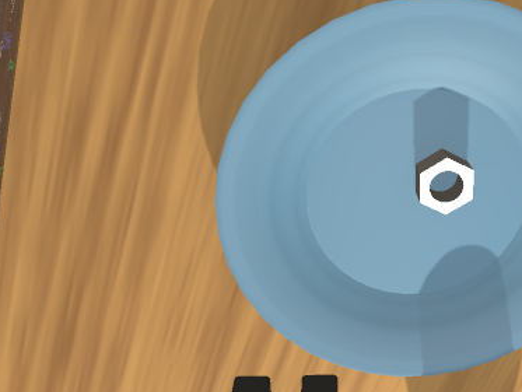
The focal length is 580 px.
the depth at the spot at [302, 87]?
257 millimeters
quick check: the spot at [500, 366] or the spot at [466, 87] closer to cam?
the spot at [466, 87]
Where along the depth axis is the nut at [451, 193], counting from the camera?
275 millimeters
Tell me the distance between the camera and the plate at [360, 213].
291 millimeters
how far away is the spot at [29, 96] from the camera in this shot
287 millimeters
